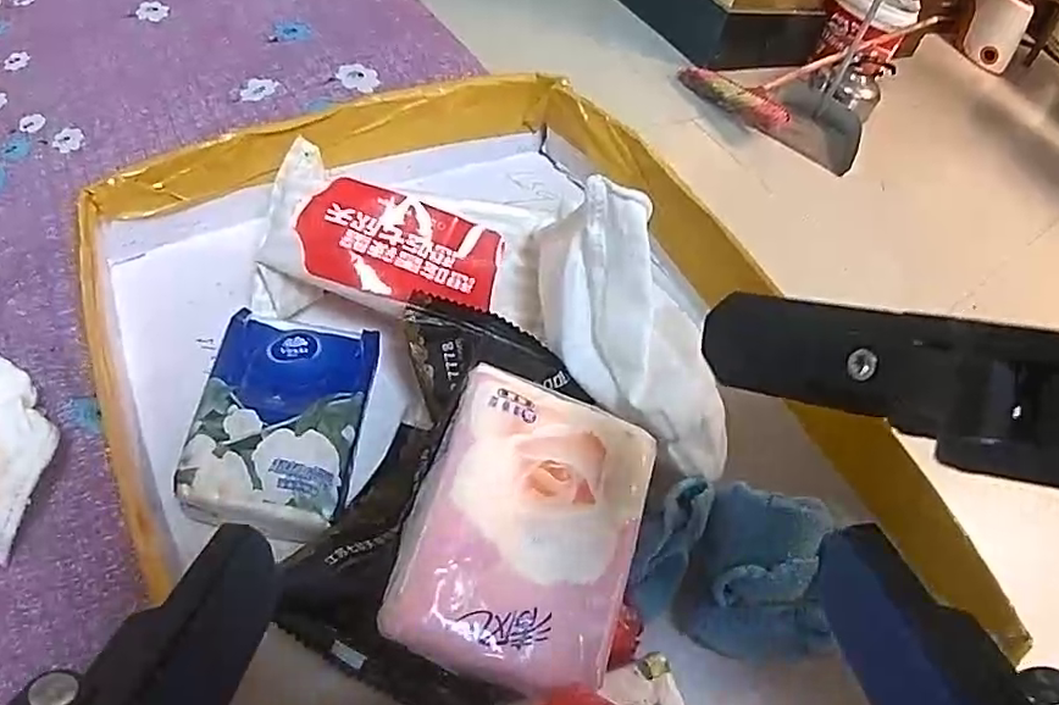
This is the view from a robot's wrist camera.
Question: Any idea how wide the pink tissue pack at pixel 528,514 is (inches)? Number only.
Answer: 2.3

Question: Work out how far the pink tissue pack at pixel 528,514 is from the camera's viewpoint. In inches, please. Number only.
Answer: 7.2

